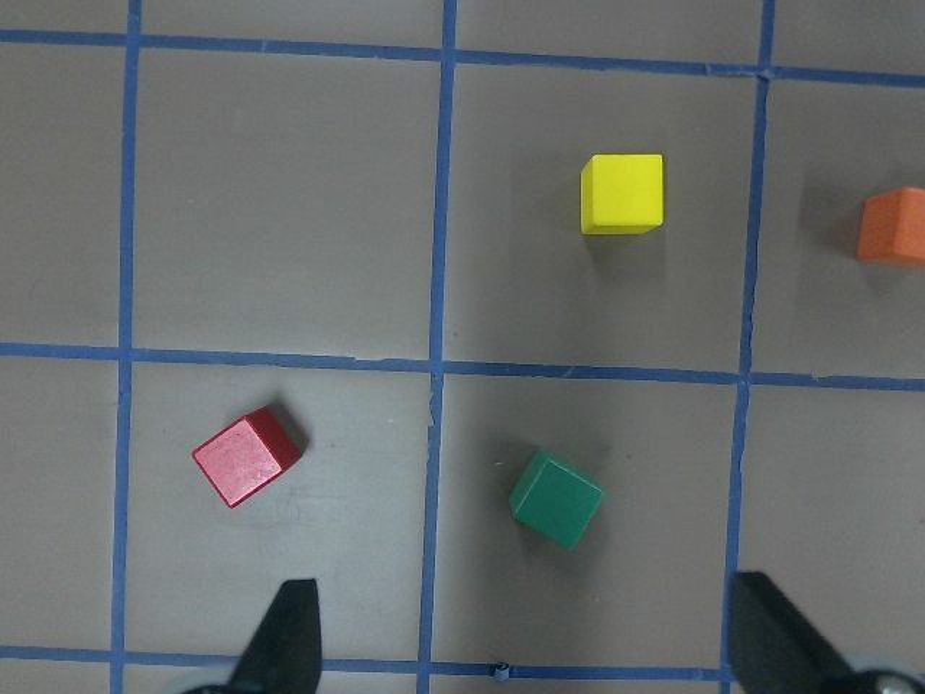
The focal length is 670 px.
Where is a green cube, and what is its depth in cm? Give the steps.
Location: (554, 499)
Endpoints: (521, 479), (590, 519)
Apparent size = sqrt((590 - 521)^2 + (519 - 479)^2) = 80 px
Physical size ≈ 5.6 cm
Depth = focal length * physical size / apparent size = 670 * 5.6 / 80 = 46.9 cm
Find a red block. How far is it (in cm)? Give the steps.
Location: (242, 459)
Endpoints: (211, 481), (283, 429)
Apparent size = sqrt((283 - 211)^2 + (481 - 429)^2) = 89 px
Physical size ≈ 6.2 cm
Depth = focal length * physical size / apparent size = 670 * 6.2 / 89 = 46.7 cm
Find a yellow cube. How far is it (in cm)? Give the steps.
Location: (622, 184)
Endpoints: (622, 155), (622, 233)
Apparent size = 233 - 155 = 78 px
Physical size ≈ 5.4 cm
Depth = focal length * physical size / apparent size = 670 * 5.4 / 78 = 46.4 cm
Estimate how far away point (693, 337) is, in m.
0.52
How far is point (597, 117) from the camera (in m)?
0.52
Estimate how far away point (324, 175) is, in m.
0.51
